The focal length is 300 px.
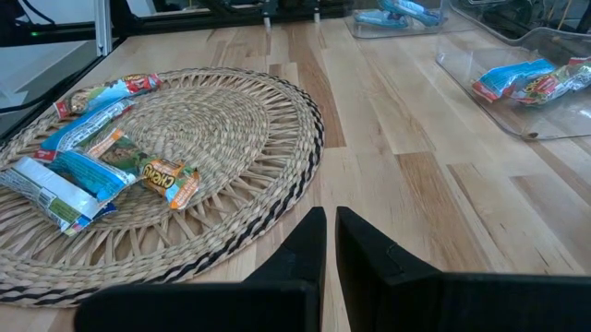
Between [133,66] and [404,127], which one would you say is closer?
[404,127]

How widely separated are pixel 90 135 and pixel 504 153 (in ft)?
1.425

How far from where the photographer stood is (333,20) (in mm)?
639

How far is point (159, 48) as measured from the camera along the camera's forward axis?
583mm

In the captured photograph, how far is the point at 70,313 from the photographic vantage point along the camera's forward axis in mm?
201

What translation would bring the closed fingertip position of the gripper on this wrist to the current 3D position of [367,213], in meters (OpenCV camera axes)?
(0.046, 0.021, 0.140)

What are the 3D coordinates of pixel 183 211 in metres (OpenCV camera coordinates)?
(-0.101, 0.039, 0.258)

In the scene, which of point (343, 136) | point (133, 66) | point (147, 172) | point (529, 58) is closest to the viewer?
point (147, 172)

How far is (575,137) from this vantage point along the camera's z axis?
30.2cm

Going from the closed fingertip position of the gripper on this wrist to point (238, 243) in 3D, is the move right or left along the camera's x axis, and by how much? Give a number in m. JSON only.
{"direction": "left", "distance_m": 0.058}

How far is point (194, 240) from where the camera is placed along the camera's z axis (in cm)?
23.5

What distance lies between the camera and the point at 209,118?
36.8 centimetres

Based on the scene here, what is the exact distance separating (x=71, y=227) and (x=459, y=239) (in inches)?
11.90

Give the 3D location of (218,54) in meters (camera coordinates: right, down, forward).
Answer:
(-0.147, -0.201, 0.536)

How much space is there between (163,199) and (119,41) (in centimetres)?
54.4

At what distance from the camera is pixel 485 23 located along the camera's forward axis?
558 millimetres

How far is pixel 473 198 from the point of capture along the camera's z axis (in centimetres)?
25.3

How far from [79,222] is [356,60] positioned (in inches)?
16.49

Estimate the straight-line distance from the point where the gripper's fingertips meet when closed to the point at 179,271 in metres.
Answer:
0.157

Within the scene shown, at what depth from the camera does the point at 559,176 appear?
265 millimetres

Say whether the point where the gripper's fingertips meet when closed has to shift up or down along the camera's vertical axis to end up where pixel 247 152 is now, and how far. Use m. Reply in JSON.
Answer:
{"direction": "up", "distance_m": 0.033}

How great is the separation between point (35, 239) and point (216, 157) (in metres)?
0.164

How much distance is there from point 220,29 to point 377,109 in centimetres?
45.1

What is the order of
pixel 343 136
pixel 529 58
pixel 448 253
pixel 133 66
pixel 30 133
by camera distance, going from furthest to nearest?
pixel 133 66, pixel 529 58, pixel 30 133, pixel 343 136, pixel 448 253

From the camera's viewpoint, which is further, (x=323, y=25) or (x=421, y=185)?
(x=323, y=25)

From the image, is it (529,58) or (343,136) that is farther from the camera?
(529,58)

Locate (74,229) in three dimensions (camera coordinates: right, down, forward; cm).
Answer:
(-17.9, 5.0, 23.5)
